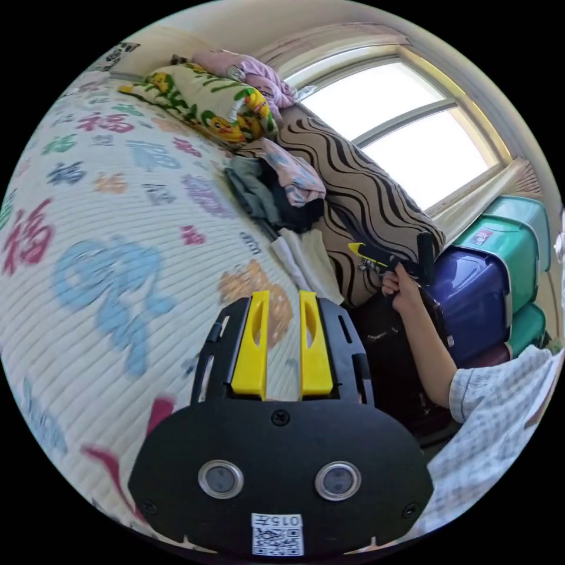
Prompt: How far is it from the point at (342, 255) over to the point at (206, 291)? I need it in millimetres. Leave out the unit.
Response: 789

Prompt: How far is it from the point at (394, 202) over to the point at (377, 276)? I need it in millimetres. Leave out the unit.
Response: 447

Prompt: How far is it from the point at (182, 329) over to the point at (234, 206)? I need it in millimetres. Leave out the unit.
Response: 488

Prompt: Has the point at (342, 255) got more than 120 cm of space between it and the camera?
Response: no

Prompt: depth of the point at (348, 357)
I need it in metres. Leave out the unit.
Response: 0.072

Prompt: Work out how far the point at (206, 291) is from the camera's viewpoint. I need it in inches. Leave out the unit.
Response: 11.5

